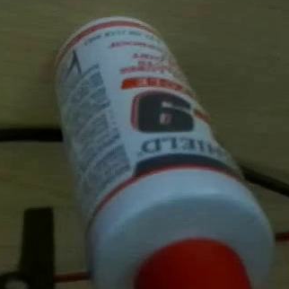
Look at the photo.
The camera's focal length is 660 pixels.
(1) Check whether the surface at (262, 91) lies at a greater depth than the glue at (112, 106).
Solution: Yep.
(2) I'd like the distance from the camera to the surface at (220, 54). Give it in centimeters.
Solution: Looks like 23.6 cm.
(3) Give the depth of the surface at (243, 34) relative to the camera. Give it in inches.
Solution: Approximately 9.2 in.
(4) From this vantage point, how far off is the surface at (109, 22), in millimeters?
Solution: Roughly 216 mm from the viewpoint.
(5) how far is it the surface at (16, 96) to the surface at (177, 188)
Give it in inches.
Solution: Best guess: 4.1 in.
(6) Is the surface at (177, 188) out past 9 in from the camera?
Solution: Nope.
